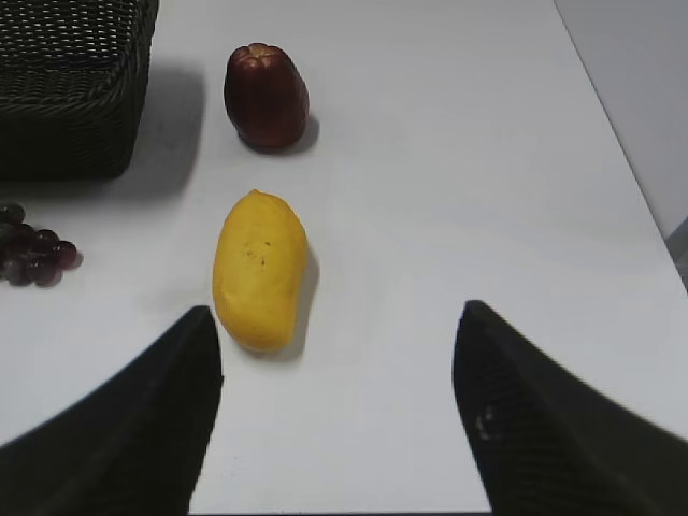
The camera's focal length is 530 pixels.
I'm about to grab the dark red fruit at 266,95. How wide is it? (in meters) about 0.075 meters
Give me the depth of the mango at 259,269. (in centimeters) about 34.9 centimeters
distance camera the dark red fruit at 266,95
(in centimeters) about 45.0 centimeters
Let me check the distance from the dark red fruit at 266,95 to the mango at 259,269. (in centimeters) about 17.5 centimeters
